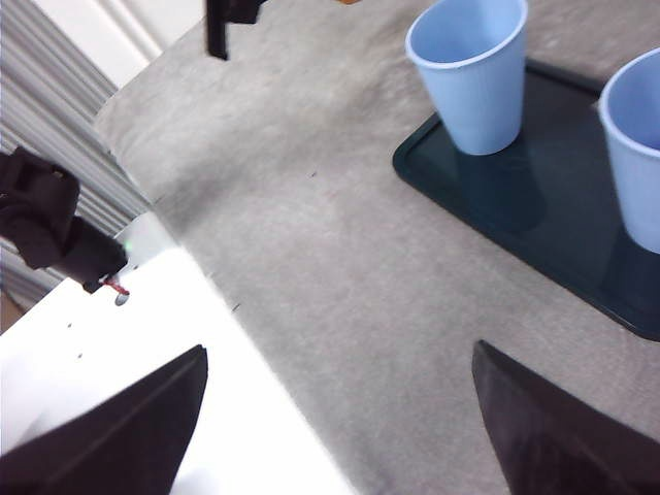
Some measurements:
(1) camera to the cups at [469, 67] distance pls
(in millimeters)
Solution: Close to 309 mm.
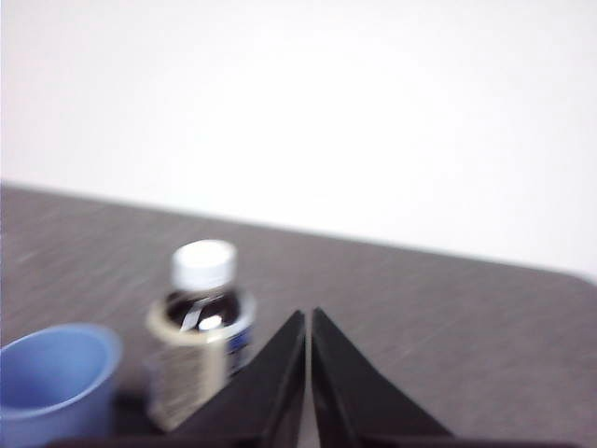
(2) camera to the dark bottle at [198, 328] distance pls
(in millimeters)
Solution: Close to 237 mm.
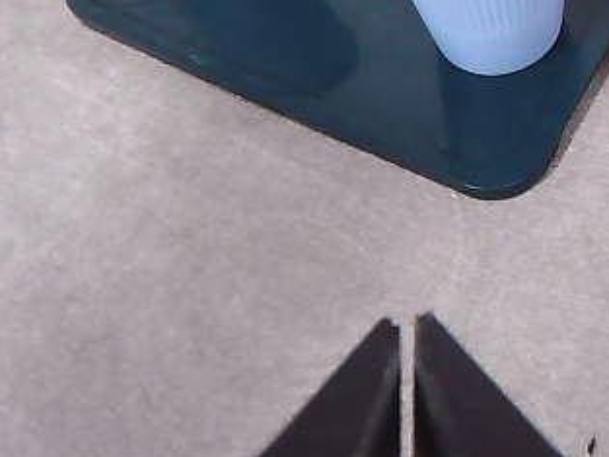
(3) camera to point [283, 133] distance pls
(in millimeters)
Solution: Close to 383 mm.
